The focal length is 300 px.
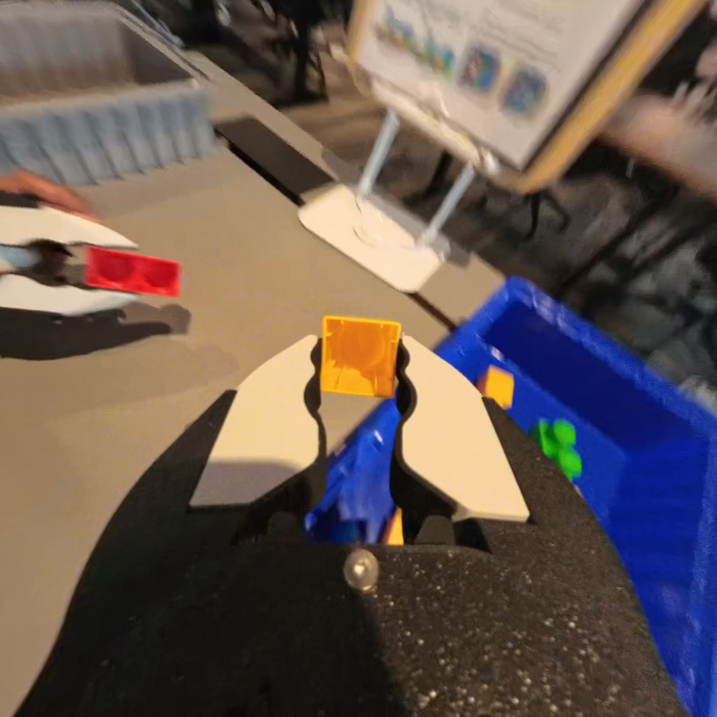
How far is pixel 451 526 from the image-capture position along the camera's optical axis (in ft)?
0.20

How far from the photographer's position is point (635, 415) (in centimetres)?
34.6

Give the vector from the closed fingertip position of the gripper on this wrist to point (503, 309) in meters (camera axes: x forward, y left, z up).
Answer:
(0.232, -0.182, 0.054)

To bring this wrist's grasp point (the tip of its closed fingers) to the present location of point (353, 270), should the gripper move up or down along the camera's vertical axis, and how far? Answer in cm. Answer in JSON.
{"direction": "up", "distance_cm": 12.3}

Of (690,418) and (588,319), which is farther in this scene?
(588,319)

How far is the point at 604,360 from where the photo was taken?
0.33 meters

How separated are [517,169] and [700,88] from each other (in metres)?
3.53

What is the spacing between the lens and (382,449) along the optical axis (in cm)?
32.0

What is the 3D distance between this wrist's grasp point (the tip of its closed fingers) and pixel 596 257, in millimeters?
1982

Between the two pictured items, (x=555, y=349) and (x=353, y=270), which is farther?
(x=353, y=270)

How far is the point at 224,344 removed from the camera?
0.35 meters

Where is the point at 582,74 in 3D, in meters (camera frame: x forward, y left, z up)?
(0.284, -0.212, 0.268)

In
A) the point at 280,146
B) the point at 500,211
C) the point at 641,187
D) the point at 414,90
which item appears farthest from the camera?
the point at 500,211

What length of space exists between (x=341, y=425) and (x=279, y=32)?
3959 millimetres

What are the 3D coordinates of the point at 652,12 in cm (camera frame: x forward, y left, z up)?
(25.0, -24.5, 28.8)

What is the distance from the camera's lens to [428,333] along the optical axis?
41.9cm

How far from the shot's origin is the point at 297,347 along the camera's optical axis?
4.57 inches

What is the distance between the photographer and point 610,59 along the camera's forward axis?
0.897ft

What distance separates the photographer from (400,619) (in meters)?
0.04

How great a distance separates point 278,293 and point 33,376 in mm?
257

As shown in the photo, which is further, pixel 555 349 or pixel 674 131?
pixel 674 131

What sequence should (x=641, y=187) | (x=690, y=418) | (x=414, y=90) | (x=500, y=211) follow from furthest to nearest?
(x=500, y=211), (x=641, y=187), (x=414, y=90), (x=690, y=418)

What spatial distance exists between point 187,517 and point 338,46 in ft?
14.54

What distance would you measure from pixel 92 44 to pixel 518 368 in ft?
2.80

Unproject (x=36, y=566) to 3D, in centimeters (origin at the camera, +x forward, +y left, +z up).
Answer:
(22.7, 24.3, -15.7)

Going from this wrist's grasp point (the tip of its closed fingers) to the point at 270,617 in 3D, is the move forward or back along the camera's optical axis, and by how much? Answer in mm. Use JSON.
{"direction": "back", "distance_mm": 100}
